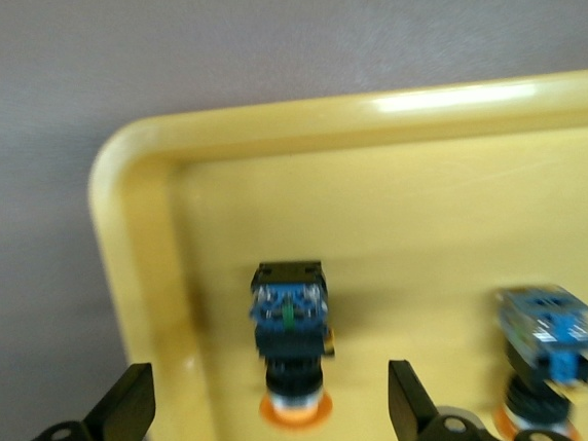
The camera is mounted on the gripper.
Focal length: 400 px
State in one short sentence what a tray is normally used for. A tray is normally used for holding or carrying items.
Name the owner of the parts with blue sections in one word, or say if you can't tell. Unknown
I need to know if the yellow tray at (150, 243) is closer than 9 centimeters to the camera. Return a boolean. false
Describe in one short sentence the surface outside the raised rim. It is a plain grey surface.
